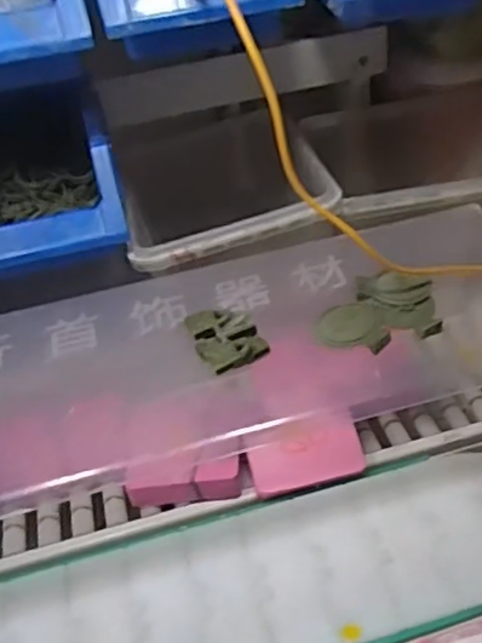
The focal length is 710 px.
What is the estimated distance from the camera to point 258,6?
46.5 cm

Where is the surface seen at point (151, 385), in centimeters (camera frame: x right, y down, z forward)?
(-6.1, 4.6, 49.7)

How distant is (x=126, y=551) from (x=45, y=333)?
15.6cm

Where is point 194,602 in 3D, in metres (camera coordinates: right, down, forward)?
(-0.028, 0.170, 0.420)

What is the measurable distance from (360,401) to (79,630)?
0.777 ft

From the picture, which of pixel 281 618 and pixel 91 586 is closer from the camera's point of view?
pixel 281 618

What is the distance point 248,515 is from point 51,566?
5.24 inches

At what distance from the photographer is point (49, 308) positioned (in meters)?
0.519

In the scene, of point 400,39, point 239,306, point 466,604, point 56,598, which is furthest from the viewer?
point 400,39

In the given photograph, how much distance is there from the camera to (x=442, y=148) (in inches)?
28.01

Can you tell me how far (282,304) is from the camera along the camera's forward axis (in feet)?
1.635

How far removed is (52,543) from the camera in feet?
1.606

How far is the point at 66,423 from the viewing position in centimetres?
54.7

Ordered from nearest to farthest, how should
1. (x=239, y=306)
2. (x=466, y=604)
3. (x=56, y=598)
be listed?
(x=466, y=604) → (x=56, y=598) → (x=239, y=306)

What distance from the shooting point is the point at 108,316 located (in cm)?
50.3

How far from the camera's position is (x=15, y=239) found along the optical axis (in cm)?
52.4

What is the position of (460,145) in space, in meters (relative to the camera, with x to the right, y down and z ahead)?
(0.215, -0.169, 0.705)

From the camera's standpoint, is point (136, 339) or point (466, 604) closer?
point (466, 604)

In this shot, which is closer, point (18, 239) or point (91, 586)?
point (91, 586)

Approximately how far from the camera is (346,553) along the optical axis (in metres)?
0.429

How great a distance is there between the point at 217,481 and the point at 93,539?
0.303 feet

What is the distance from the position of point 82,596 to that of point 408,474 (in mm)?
228

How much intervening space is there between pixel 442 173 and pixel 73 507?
1.567 feet
